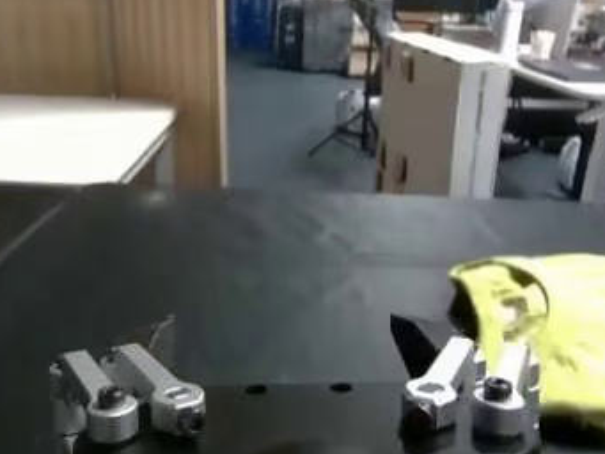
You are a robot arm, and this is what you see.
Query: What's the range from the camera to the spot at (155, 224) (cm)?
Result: about 67 centimeters
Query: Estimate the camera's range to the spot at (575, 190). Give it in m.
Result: about 2.62 meters
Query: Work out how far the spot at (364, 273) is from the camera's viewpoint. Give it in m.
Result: about 0.58 meters
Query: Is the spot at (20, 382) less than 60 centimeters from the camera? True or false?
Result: true
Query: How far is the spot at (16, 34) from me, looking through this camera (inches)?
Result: about 56 inches
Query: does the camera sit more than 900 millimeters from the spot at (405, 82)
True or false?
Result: true
